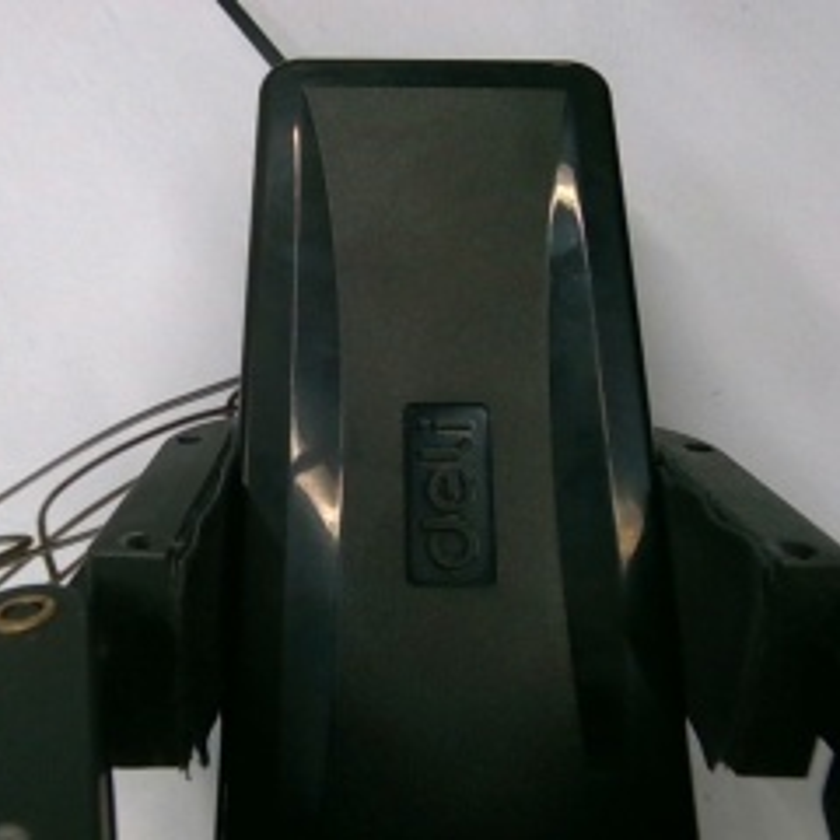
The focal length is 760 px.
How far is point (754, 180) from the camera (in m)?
0.142
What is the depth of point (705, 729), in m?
0.072
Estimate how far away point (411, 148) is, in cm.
9.0
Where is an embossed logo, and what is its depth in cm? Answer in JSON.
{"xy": [446, 428], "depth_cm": 8.1}
